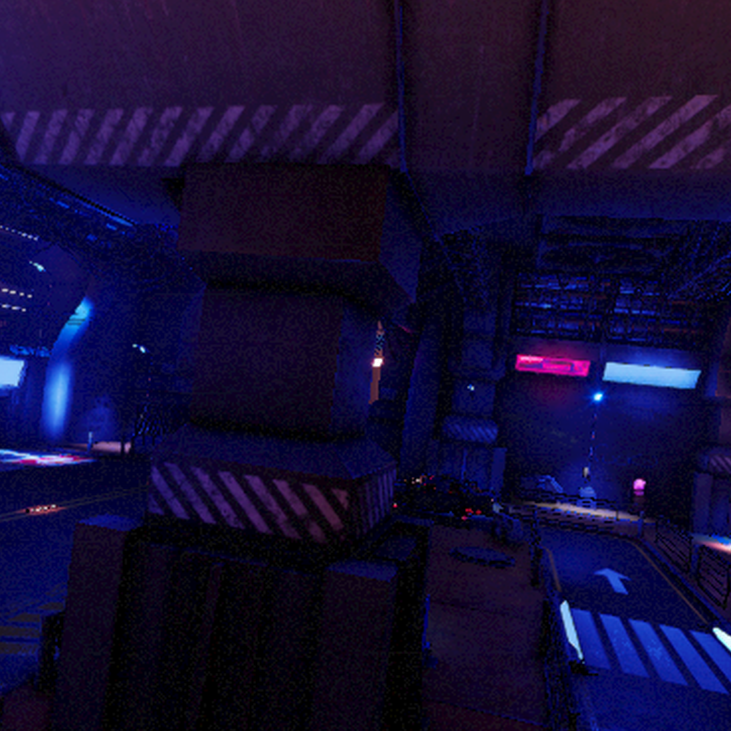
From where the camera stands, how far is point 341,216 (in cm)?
778

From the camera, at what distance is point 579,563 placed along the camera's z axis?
21.6m

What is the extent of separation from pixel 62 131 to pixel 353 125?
4061mm

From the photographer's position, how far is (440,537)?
22113mm

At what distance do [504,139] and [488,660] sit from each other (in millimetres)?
9280

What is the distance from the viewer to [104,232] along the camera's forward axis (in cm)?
3181

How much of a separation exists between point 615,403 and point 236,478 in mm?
31045

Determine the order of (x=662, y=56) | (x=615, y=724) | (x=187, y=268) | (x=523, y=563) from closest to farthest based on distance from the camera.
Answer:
(x=662, y=56) < (x=615, y=724) < (x=523, y=563) < (x=187, y=268)

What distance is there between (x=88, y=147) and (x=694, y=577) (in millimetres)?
20941

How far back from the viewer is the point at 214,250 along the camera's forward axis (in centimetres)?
813

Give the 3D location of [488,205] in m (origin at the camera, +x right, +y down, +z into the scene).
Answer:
(1.64, -2.15, 8.68)

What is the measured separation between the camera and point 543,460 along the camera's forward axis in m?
35.5

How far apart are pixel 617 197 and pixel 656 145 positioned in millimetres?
1051

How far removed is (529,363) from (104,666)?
30828 mm

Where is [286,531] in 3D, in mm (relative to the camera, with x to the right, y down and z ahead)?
(-981, 2042, 7653)

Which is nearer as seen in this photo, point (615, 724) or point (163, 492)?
point (163, 492)

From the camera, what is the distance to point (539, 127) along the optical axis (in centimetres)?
701

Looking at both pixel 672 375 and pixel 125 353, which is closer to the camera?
pixel 672 375

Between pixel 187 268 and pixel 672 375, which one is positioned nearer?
pixel 672 375

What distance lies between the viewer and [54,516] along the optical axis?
19378mm

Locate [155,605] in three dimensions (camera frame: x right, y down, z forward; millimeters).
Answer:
(-2577, 2936, 7570)

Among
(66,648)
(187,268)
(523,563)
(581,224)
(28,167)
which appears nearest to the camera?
(66,648)

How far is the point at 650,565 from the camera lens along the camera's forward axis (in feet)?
74.2
